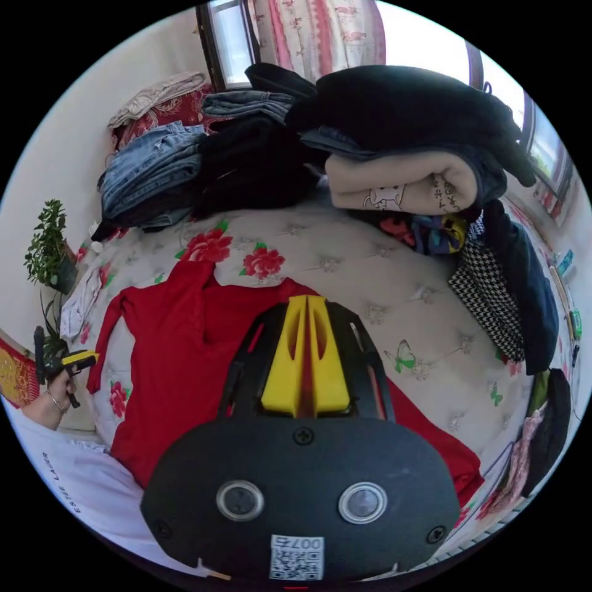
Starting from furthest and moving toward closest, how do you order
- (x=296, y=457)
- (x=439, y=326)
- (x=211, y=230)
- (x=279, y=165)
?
1. (x=211, y=230)
2. (x=279, y=165)
3. (x=439, y=326)
4. (x=296, y=457)

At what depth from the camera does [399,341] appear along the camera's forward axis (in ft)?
0.818

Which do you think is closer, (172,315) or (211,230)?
(172,315)

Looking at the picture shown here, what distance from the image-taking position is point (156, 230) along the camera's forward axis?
0.466 meters

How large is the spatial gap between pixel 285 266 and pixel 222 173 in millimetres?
321

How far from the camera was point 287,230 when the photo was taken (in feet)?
1.259

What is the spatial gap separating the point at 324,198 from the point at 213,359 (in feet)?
1.559

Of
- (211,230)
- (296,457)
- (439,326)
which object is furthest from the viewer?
(211,230)

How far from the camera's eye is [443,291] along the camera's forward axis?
28.1cm

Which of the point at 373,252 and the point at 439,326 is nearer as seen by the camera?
the point at 439,326

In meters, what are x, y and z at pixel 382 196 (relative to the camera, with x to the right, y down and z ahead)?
(0.160, -0.197, 0.266)

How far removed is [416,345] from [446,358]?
0.068 metres

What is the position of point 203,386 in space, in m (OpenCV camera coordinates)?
(-0.150, 0.134, 0.234)

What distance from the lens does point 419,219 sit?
275 millimetres

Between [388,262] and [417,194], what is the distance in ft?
0.476

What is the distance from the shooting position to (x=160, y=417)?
204mm

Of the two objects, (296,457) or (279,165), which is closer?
(296,457)

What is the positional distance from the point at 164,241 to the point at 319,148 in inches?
19.77

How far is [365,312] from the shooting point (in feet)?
0.913

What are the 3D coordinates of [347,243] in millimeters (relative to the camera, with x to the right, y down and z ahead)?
(108, -124, 351)

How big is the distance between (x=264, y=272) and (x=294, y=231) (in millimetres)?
129

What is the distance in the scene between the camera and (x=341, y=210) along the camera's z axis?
406 mm

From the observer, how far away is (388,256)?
328mm
